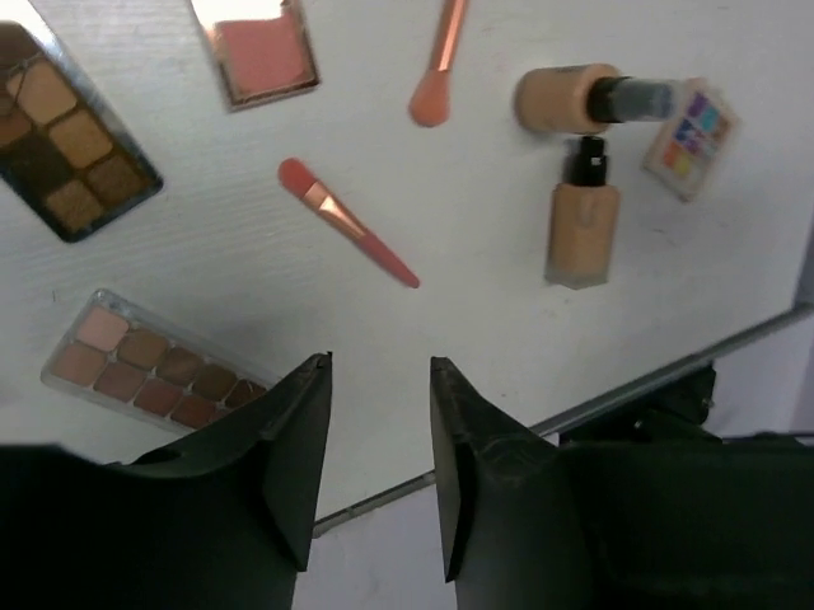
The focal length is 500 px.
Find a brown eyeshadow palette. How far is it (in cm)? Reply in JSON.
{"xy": [122, 359], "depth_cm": 25.4}
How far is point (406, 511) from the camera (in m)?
0.382
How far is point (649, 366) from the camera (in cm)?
46.7
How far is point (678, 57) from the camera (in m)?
0.352
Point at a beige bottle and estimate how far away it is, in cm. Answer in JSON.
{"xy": [583, 203], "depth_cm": 32.5}
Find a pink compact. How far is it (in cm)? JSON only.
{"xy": [258, 37], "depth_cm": 23.1}
